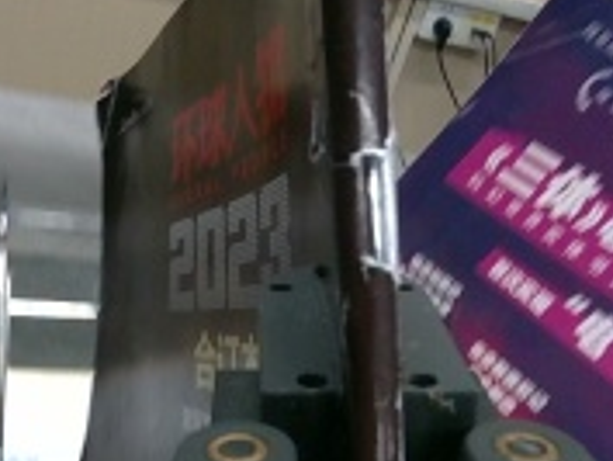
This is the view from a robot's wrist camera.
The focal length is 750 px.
From where the picture was taken, the spot at pixel (x=455, y=417) is about 0.081 m away.
The spot at pixel (x=22, y=441) lies at roughly 0.336 m from the camera.
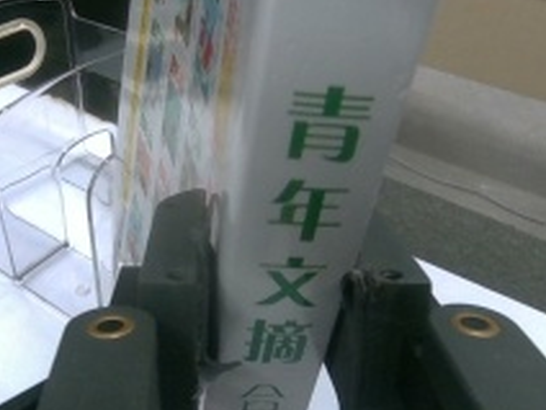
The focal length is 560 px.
From where the picture was taken, the spot at pixel (x=503, y=189) is about 1.720 m away.
The spot at pixel (x=361, y=364) lies at roughly 0.079 m from the camera.
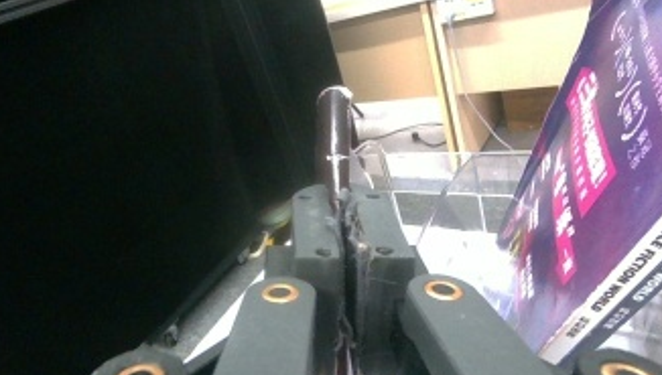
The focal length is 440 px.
From where the picture was taken, the spot at pixel (x=557, y=82) is about 1.456 m away.
The spot at pixel (x=618, y=169) lies at roughly 0.156 m from the camera.
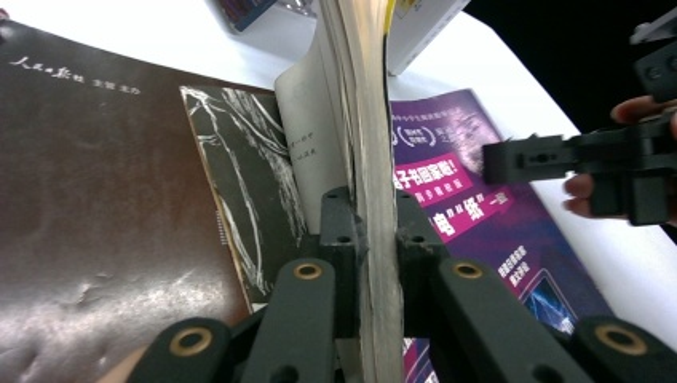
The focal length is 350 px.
From where the picture was taken, the spot at pixel (x=61, y=321) is about 0.076 m away.
The spot at pixel (x=32, y=201) lies at roughly 0.086 m from the camera.
